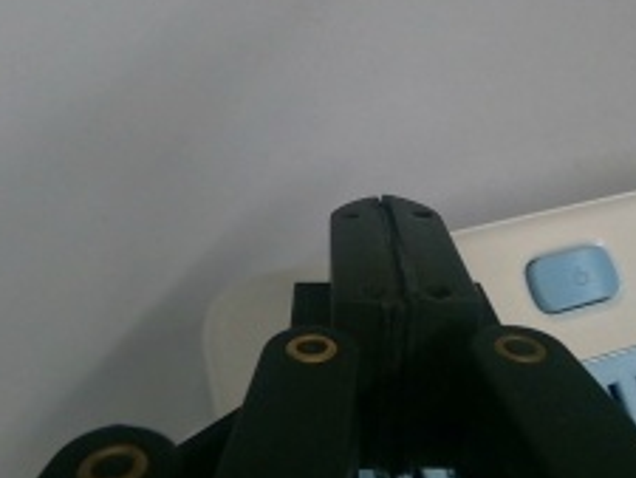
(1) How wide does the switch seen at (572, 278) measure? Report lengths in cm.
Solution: Roughly 1.2 centimeters.
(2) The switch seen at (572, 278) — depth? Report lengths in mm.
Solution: Roughly 127 millimeters.
